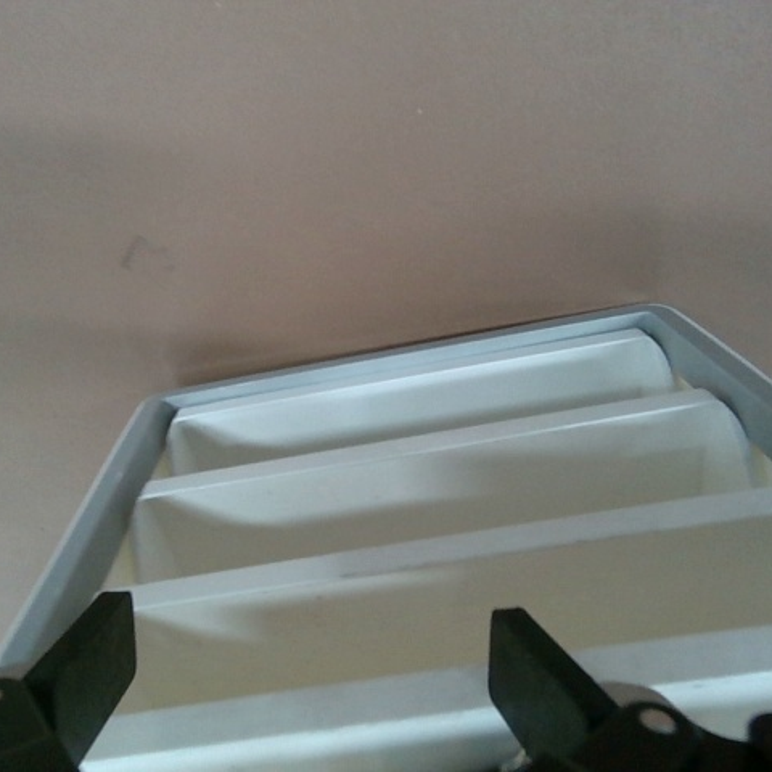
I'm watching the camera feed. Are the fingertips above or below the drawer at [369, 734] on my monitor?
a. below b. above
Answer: b
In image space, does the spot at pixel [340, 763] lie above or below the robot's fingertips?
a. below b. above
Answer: a
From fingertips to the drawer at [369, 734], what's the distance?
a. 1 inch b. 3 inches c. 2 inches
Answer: a
